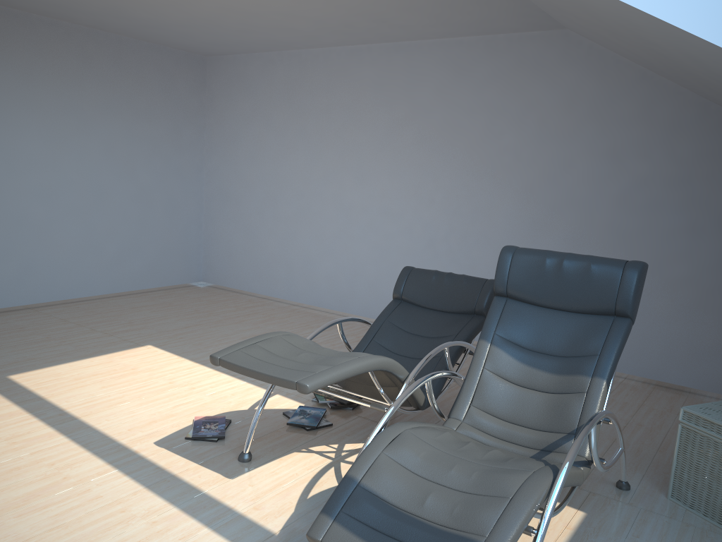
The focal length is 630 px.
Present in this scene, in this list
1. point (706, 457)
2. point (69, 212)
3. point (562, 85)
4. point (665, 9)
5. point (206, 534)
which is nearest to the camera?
point (665, 9)

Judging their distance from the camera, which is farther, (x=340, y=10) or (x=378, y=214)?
(x=378, y=214)

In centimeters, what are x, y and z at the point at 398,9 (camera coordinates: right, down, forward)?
(30, -214, 512)

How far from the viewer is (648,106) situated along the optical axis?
5.10 meters

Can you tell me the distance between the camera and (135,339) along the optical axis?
18.4 feet

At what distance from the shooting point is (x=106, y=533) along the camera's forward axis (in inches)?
106

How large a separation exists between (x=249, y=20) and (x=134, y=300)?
337 centimetres

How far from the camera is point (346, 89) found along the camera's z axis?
6.76m

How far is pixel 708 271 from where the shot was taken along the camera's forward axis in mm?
4955

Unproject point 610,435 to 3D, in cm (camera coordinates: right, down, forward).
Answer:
(164, 108, 410)

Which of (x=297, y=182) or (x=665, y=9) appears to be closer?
(x=665, y=9)

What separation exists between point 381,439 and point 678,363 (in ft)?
11.9

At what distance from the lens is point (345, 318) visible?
159 inches

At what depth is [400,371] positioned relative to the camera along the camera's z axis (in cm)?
321

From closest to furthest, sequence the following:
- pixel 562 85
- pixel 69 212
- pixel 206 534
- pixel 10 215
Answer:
pixel 206 534
pixel 562 85
pixel 10 215
pixel 69 212

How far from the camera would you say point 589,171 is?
5.40 metres

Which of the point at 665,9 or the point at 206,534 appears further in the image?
the point at 206,534

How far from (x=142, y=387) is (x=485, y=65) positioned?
411 centimetres

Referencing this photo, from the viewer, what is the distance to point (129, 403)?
13.6 feet

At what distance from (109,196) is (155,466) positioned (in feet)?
15.0

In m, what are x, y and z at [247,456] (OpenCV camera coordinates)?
(-0.62, 1.01, 3.41)

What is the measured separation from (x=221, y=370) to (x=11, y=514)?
2193mm

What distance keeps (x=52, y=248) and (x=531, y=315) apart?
5.34 m
